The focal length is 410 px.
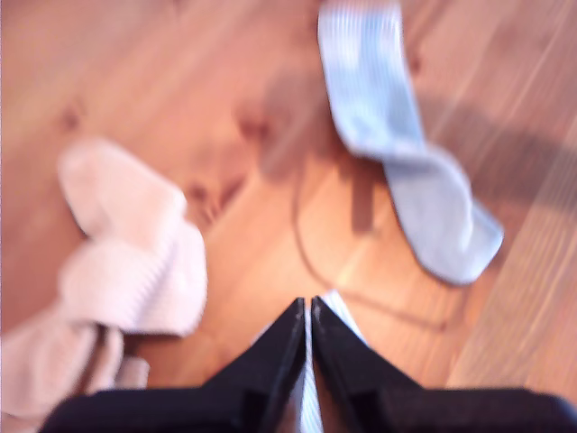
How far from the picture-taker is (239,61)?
0.334m

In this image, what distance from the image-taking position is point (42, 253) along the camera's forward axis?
0.893 ft

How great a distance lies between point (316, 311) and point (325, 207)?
0.183m

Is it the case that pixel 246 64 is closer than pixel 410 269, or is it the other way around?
pixel 410 269

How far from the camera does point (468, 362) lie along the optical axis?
266mm

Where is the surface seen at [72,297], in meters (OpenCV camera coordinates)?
(-0.102, 0.035, 0.187)

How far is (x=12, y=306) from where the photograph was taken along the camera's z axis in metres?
0.260

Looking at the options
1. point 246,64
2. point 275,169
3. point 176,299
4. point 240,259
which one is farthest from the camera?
point 246,64

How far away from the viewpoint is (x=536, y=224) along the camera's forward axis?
0.304 metres

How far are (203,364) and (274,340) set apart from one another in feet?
0.572

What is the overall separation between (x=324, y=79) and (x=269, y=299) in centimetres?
18.4

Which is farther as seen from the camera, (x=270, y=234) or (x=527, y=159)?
(x=527, y=159)

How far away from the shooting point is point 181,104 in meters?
0.318

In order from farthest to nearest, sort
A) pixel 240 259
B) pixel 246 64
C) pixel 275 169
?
pixel 246 64 → pixel 275 169 → pixel 240 259

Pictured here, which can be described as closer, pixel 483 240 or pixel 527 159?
pixel 483 240

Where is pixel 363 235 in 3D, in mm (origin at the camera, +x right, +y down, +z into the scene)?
(49, 10, 292)

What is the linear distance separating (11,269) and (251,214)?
0.161m

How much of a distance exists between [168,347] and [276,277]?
0.266 ft

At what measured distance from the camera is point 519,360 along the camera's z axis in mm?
269

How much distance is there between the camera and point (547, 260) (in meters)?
0.295

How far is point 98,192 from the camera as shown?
0.241 meters

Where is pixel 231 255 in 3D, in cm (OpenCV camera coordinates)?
(-4.4, 2.4, 28.0)

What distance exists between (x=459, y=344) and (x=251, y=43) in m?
0.280
